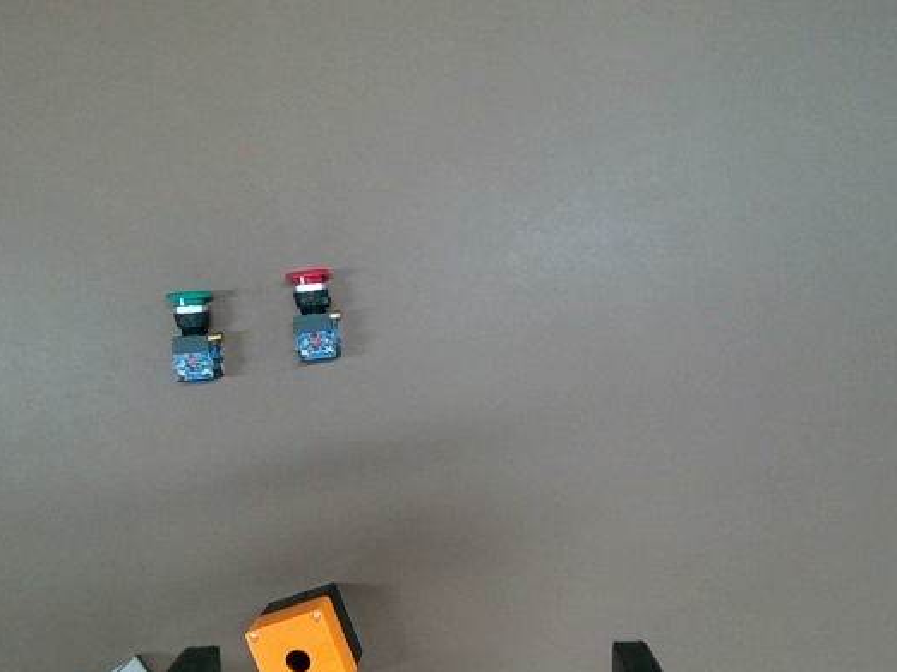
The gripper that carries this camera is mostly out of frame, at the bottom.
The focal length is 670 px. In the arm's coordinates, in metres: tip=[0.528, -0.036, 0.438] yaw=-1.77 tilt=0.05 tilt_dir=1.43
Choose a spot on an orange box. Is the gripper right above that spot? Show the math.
Orange box: pixel (304, 643)
Spot straight below the gripper: (470, 421)
Gap right in the image ≈ -0.143 m
Gap up in the image ≈ -0.185 m
Image right, in the arm's axes = (cos(yaw), sin(yaw)) = (cos(-1.77), sin(-1.77)) = (-0.198, -0.980)
Image up, in the arm's axes = (-sin(yaw), cos(yaw)) = (0.980, -0.198)
Move = gap right × image right + gap up × image up = -0.143 × (-0.198, -0.980) + (-0.185) × (0.980, -0.198) = (-0.153, 0.177) m
Target = tip + move = (0.528, -0.036) + (-0.153, 0.177) = (0.375, 0.141) m
Length of the move = √((-0.153)² + 0.177²) = 0.234 m
Lined up (within 0.02 m)? 0.234 ≥ 0.02, so no
